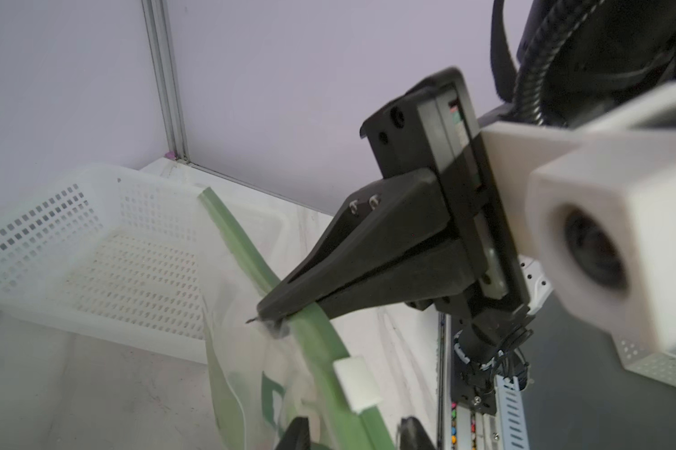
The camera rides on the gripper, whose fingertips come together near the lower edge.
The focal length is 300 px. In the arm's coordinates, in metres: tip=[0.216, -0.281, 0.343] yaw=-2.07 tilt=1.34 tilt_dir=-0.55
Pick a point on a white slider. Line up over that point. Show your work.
White slider: pixel (355, 383)
Where the gripper would land: (359, 434)
Gap right in the picture ≈ -0.005 m
Gap up in the picture ≈ 0.005 m
Picture right, in the arm's axes = (cos(yaw), sin(yaw)) = (cos(-2.07), sin(-2.07)) = (-0.479, -0.878)
Picture up, in the arm's axes = (-sin(yaw), cos(yaw)) = (0.878, -0.479)
Move = gap right · picture right + gap up · picture up = -0.005 · (-0.479, -0.878) + 0.005 · (0.878, -0.479) = (0.007, 0.002) m
Goal = tip + move = (0.216, -0.281) + (0.007, 0.002) = (0.223, -0.279) m
Length of the move = √(0.007² + 0.002²) = 0.007 m
Lined up to begin with (within 0.02 m)? 0.007 < 0.02, so yes
